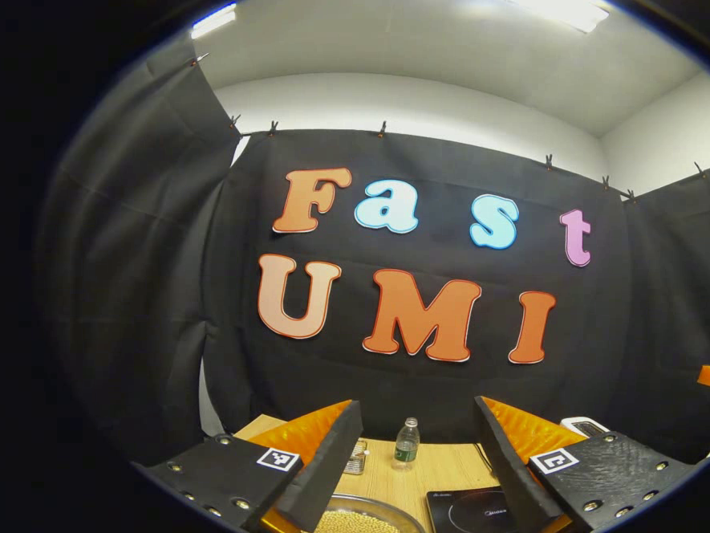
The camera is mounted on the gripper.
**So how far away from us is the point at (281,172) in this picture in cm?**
Roughly 100.9 cm.

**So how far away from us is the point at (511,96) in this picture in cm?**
Roughly 156.2 cm.

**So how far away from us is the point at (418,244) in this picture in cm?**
Roughly 84.4 cm.

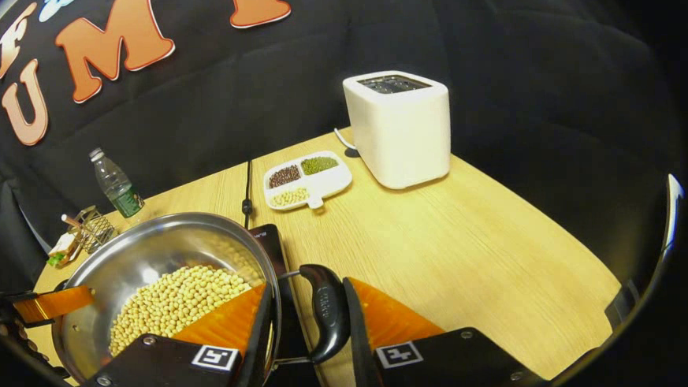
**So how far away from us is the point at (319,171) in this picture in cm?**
Roughly 43.3 cm.

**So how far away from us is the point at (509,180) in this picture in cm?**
Roughly 70.0 cm.

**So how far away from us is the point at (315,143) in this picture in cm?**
Roughly 55.3 cm.

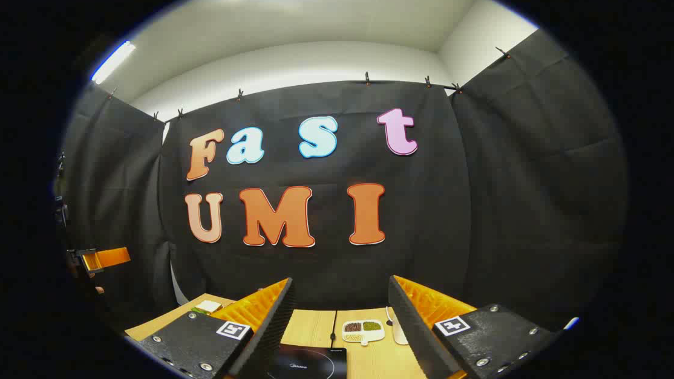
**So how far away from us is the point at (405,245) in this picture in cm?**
Roughly 77.2 cm.

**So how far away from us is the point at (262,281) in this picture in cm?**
Roughly 77.2 cm.

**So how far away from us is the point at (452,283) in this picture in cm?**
Roughly 72.8 cm.

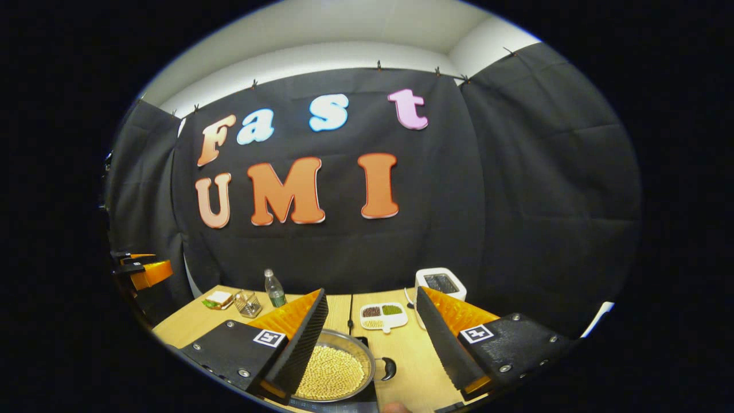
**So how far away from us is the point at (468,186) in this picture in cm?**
Roughly 75.8 cm.

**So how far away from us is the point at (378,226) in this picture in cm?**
Roughly 73.0 cm.

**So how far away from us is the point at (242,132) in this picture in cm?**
Roughly 65.3 cm.

